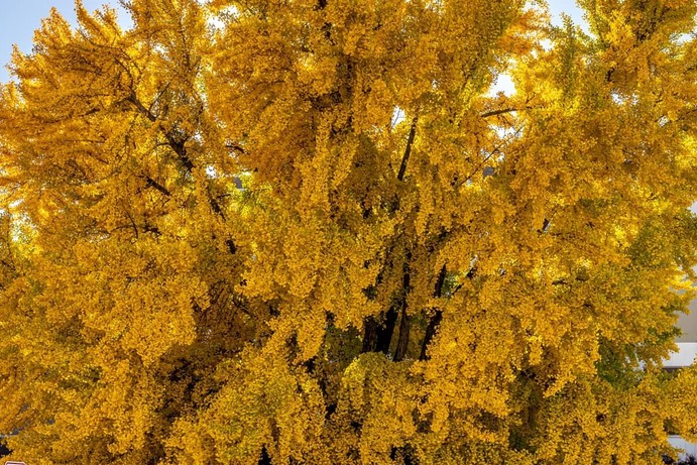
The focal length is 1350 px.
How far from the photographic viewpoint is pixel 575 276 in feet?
75.8

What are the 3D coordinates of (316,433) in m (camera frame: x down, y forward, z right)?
(3.28, 22.22, -0.53)

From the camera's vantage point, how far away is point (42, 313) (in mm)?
24104

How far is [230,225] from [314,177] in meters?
1.99

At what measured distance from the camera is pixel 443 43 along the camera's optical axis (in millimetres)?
21941

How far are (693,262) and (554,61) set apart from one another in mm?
4710

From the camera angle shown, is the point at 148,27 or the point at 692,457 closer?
the point at 148,27

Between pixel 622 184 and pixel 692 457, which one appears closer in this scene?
pixel 622 184

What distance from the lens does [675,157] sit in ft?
80.1

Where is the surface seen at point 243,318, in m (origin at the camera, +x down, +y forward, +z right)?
(1.55, 24.55, -1.90)

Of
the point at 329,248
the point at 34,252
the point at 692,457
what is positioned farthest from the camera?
the point at 692,457

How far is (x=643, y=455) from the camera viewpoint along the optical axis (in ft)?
78.2

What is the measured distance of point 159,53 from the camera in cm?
2379

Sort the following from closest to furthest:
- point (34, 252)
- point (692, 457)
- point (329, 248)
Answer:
1. point (329, 248)
2. point (34, 252)
3. point (692, 457)

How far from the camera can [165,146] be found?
24.0 metres

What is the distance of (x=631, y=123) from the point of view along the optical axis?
73.1ft

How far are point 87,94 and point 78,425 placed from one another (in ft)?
18.3

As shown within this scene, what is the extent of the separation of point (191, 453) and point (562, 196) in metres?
7.31

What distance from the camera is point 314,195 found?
2168 centimetres

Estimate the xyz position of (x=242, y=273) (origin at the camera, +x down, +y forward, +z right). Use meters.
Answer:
(0.68, 22.32, -1.75)

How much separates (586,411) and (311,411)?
4711 millimetres

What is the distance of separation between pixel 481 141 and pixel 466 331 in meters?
3.39

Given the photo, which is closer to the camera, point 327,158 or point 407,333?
point 327,158
